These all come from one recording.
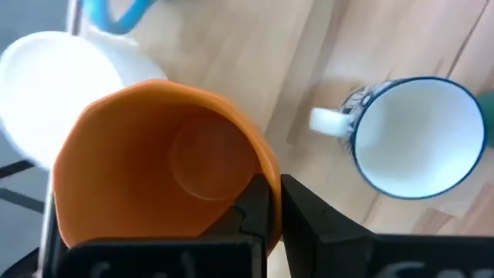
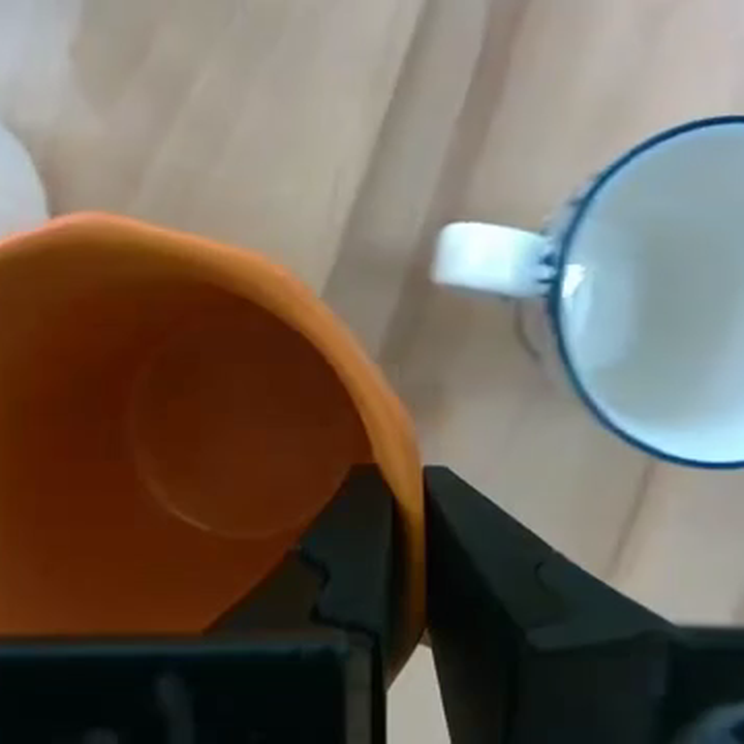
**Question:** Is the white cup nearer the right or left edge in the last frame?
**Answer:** right

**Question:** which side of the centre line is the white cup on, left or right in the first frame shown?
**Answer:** right

